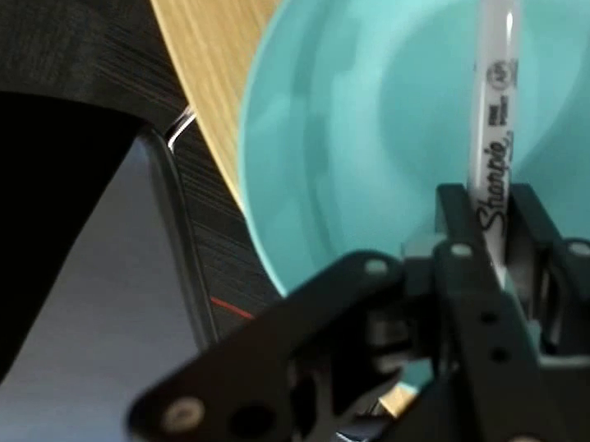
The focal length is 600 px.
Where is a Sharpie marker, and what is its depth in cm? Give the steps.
Position in the image: (497, 82)
Opposite edges: (472, 126), (512, 128)
Apparent size = sqrt((512 - 472)^2 + (128 - 126)^2) = 40 px
Real size ≈ 1.0 cm
Depth = focal length * real size / apparent size = 600 * 1.0 / 40 = 15.0 cm
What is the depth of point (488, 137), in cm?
15.0
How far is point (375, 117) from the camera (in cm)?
20.9
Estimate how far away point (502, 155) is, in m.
0.151
